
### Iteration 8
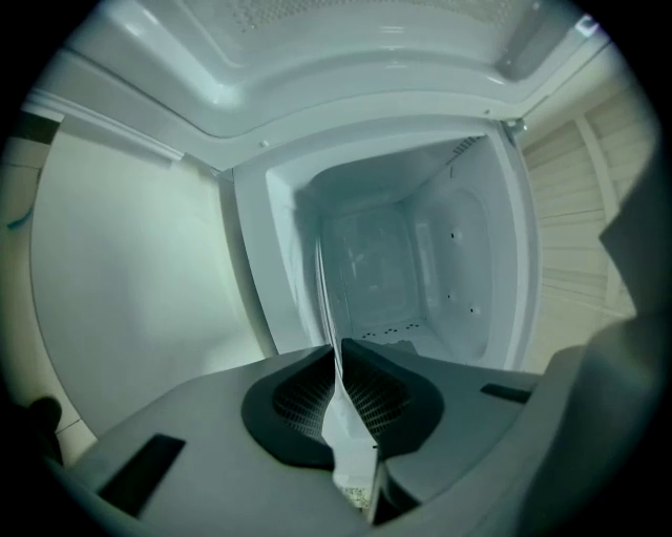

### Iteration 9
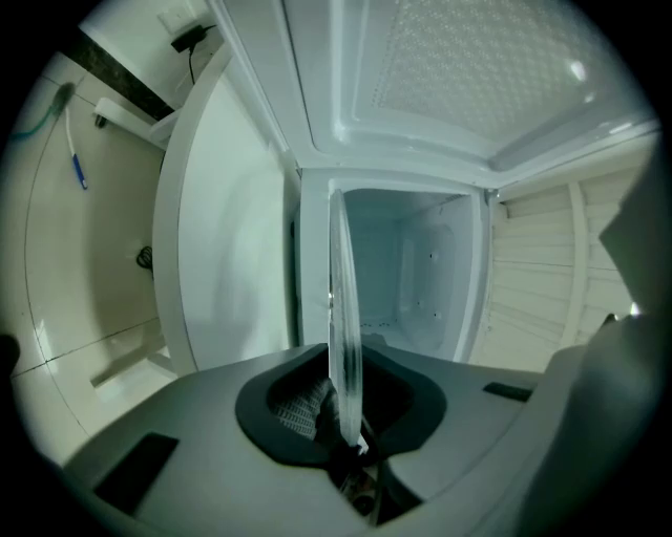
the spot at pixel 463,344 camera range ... 172 millimeters.
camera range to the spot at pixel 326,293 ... 151 millimeters.
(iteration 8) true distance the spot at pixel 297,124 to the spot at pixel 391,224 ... 296 millimeters.
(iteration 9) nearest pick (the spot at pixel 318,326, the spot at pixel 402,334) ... The spot at pixel 318,326.
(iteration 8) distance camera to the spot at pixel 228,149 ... 63 millimeters.
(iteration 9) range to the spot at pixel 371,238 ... 392 millimeters.
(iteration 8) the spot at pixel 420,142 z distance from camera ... 90 millimeters.
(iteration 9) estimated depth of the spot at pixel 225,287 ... 80 millimeters.
